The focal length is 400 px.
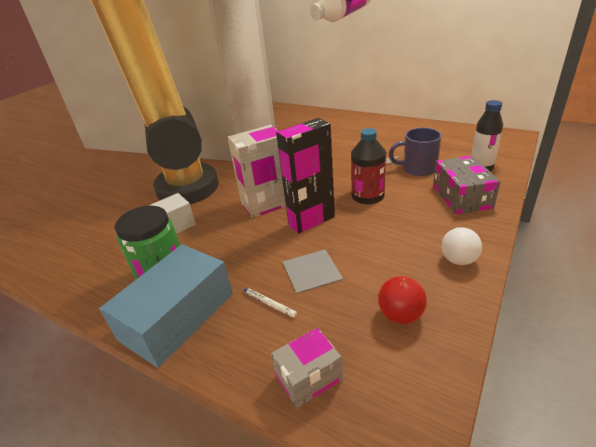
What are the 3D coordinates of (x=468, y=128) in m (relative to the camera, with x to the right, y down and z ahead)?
(0.451, -0.249, 1.063)

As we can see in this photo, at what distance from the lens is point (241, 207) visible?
33.92 inches

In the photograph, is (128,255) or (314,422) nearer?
(314,422)

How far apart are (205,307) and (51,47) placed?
85.7cm

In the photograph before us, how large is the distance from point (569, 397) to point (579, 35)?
1.268 metres

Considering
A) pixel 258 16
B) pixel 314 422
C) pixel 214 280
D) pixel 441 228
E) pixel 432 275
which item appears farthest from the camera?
pixel 258 16

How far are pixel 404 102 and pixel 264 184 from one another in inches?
22.69

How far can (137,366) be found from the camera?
0.580 metres

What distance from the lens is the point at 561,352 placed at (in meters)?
1.400

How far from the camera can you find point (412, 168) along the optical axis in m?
0.895

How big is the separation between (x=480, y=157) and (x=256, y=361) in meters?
0.643

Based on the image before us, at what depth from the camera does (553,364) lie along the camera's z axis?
136.6 centimetres

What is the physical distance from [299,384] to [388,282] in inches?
7.52

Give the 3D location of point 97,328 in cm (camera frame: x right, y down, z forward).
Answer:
(-31.1, 16.2, 62.4)

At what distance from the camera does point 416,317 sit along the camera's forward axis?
0.549 metres

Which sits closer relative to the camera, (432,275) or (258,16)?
(432,275)

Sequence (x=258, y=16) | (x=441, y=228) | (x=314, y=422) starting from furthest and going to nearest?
(x=258, y=16), (x=441, y=228), (x=314, y=422)

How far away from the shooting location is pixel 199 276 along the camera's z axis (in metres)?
0.591

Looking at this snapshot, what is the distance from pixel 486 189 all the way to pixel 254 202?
1.444 ft

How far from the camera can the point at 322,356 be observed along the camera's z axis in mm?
489

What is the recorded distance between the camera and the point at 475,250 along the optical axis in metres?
0.624

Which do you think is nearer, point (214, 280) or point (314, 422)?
point (314, 422)

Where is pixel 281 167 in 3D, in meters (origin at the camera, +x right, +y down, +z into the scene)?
(-0.029, -0.100, 0.713)
